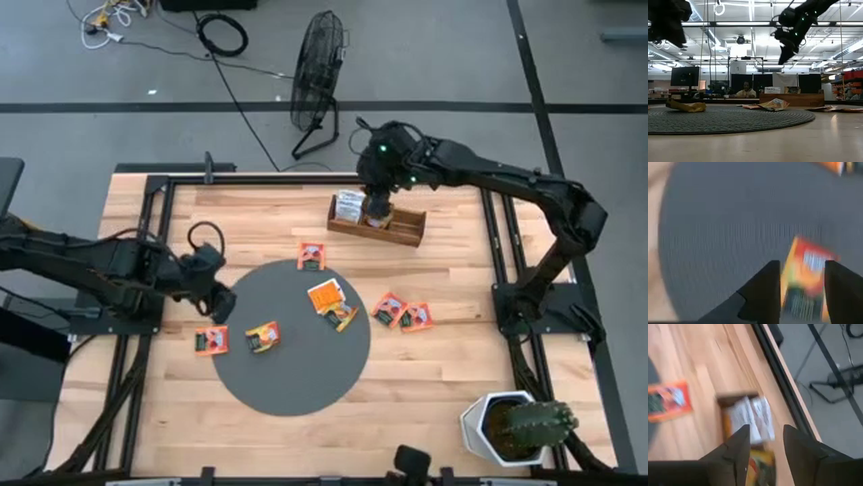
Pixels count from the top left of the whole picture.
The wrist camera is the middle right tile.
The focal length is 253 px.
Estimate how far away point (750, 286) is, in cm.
8.0
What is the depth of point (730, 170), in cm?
27.2
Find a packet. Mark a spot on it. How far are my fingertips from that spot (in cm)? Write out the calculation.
Where the fingertips would meet: at (804, 273), depth: about 11.0 cm
Packet: at (804, 285), depth: about 27.2 cm
Ahead = object depth - fingertip depth = 27.2 - 11.0 = 16.2 cm
Right of the fingertips: about 1.5 cm
Down from the fingertips: about 4.1 cm
Straight-line distance = sqrt(ahead^2 + right^2 + down^2) = sqrt(16.2^2 + 1.5^2 + 4.1^2) = 16.8 cm
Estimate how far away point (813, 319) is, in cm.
27.2
